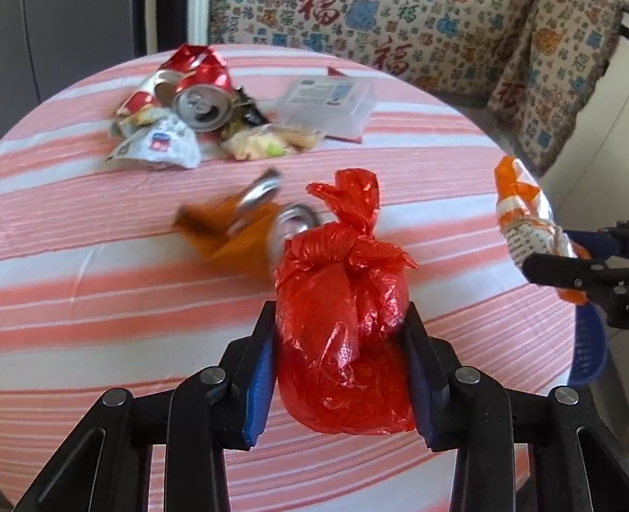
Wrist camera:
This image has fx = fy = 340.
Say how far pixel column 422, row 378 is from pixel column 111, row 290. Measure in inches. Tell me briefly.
The Euclidean distance from pixel column 422, row 378 to pixel column 111, row 290 measures 7.8 in.
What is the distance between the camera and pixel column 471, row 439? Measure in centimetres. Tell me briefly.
The distance from the camera to pixel column 471, row 439 is 5.5 cm.
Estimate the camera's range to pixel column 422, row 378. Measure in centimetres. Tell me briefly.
Measured from the camera, pixel column 422, row 378 is 7.9 cm away.
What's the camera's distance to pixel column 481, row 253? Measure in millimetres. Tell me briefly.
Measured from the camera, pixel column 481, row 253 is 264 mm away.
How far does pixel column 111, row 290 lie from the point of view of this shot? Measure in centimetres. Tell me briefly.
The depth of pixel column 111, row 290 is 19.4 cm.
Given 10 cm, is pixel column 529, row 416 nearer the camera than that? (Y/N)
Y
